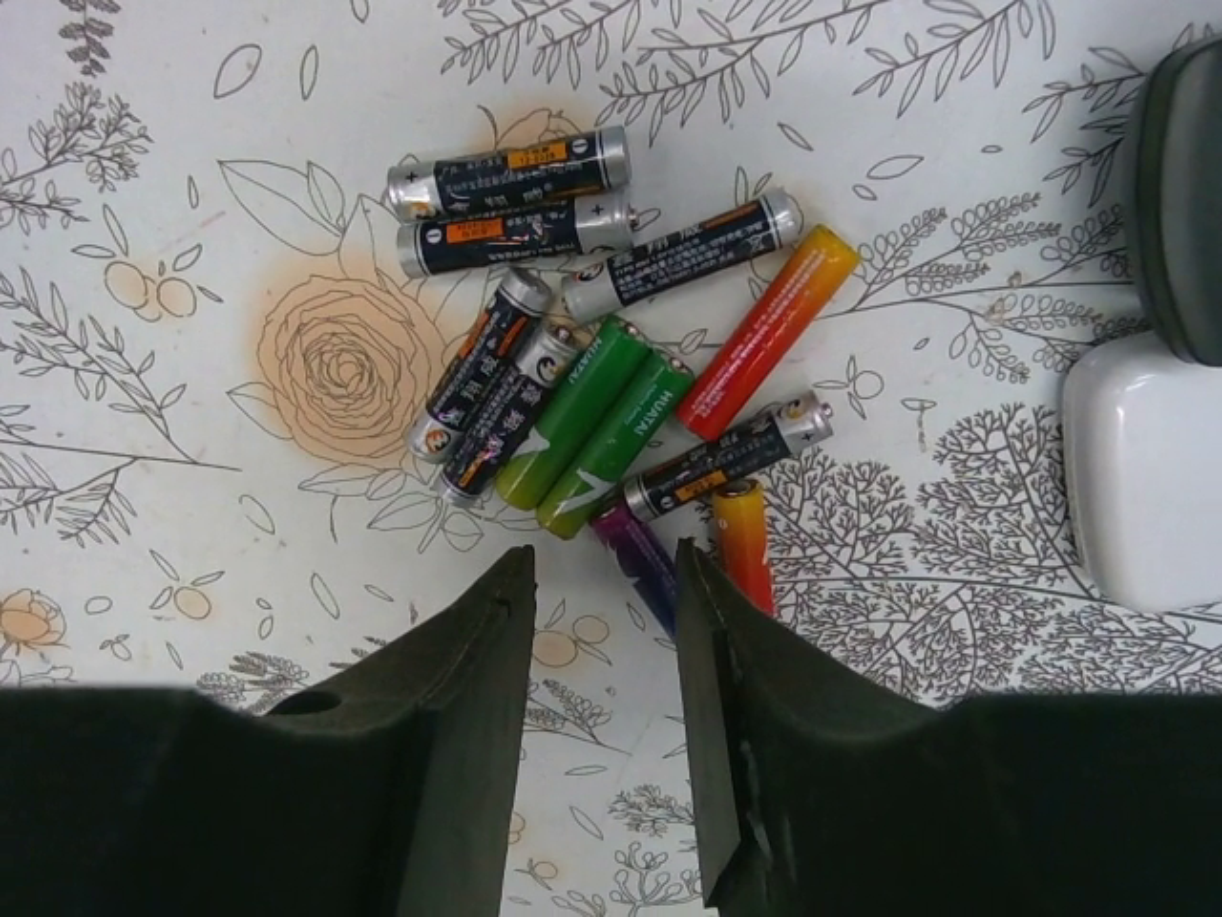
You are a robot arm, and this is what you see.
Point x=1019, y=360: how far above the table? It's 0.000 m up.
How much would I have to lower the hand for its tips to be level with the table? The drop is 0.015 m.
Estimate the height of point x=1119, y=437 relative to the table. Its height is 0.015 m.
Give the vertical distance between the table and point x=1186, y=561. Its height is 0.016 m.
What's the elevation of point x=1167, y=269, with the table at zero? It's 0.024 m up.
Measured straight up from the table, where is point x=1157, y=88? Its height is 0.020 m.
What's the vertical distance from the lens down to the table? The camera is at 0.144 m.
